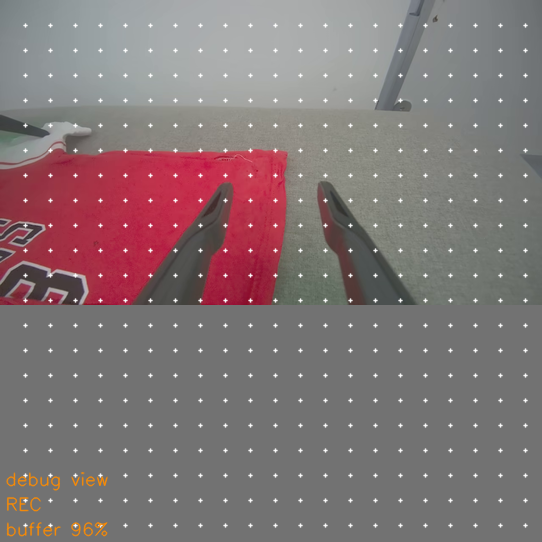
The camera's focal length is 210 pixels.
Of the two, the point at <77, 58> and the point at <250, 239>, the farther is the point at <77, 58>.
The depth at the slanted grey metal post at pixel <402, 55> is four hundred sixty-three millimetres.
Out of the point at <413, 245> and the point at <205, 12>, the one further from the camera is the point at <205, 12>.
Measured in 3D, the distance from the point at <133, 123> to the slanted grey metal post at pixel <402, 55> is five hundred sixty millimetres.
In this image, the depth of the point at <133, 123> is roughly three hundred thirty-four millimetres.
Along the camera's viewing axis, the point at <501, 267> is one hundred sixty-one millimetres out.
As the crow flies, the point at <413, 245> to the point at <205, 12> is five hundred two millimetres.
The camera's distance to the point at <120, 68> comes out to four hundred ninety-three millimetres.
